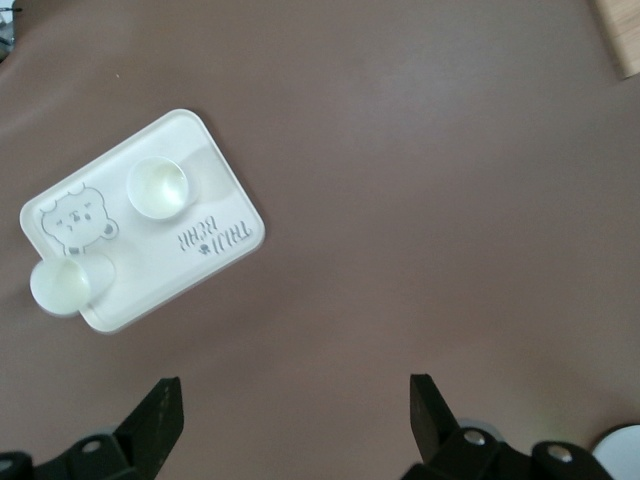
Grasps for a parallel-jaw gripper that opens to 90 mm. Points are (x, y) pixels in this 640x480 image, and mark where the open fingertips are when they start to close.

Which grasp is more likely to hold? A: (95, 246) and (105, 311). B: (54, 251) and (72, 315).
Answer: B

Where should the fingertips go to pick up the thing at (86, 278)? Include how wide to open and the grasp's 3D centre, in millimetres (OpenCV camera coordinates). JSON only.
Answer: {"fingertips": [[70, 250], [77, 314]], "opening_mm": 86, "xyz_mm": [-327, 54, 504]}

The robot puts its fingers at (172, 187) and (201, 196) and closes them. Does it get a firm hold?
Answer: Yes

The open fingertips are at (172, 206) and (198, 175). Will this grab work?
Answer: No

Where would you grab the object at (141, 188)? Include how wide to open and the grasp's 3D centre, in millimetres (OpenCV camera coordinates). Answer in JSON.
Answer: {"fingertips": [[133, 147], [161, 185]], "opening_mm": 65, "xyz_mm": [-246, -106, 544]}

